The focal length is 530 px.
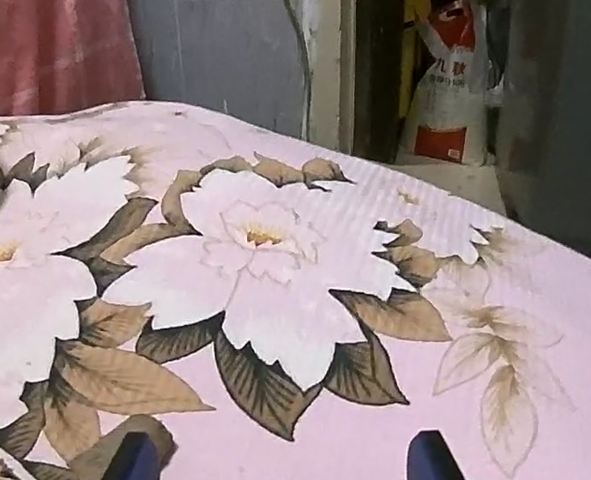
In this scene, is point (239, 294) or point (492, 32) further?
point (492, 32)

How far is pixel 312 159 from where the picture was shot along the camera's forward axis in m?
0.266

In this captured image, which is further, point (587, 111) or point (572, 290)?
point (587, 111)

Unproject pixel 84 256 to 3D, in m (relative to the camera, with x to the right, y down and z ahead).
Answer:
(-0.088, 0.005, 0.209)

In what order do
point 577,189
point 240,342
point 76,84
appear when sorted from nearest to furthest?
point 240,342
point 76,84
point 577,189

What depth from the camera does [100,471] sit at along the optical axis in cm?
14.1

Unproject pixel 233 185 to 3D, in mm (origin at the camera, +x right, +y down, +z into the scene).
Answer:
(-27, -24, 228)

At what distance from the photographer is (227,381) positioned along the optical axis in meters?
0.165

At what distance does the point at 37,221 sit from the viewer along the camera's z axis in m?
0.232

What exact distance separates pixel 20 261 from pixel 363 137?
0.605 m

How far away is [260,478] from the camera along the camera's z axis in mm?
138

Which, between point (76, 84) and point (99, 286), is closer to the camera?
point (99, 286)

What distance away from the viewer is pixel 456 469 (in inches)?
3.86

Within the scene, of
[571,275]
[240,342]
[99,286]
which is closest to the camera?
[240,342]

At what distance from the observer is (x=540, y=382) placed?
15.8cm

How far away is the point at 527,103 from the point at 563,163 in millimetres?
218

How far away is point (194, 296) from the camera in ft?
0.620

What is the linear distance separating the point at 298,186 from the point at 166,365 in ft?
0.335

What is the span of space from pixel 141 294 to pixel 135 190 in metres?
0.060

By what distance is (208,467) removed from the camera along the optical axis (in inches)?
5.58

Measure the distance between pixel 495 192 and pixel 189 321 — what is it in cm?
131.1

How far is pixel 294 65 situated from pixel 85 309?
493mm

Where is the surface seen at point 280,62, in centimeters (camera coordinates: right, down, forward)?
(-1.7, -21.7, 61.4)
